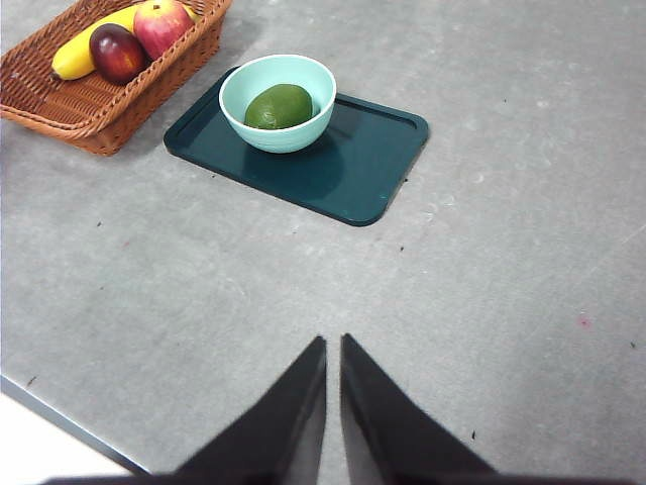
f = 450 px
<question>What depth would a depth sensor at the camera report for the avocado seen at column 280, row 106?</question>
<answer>About 45.4 centimeters.</answer>
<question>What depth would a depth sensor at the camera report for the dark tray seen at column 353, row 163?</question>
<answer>About 48.2 centimeters.</answer>
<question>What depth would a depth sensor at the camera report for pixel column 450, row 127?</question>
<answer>About 50.9 centimeters.</answer>
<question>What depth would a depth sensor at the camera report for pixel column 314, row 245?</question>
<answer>About 43.0 centimeters.</answer>
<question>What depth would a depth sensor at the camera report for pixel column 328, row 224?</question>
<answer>About 44.3 centimeters.</answer>
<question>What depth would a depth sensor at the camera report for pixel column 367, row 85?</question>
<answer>About 55.9 centimeters.</answer>
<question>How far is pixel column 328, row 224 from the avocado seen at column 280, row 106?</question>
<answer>About 12.8 centimeters.</answer>
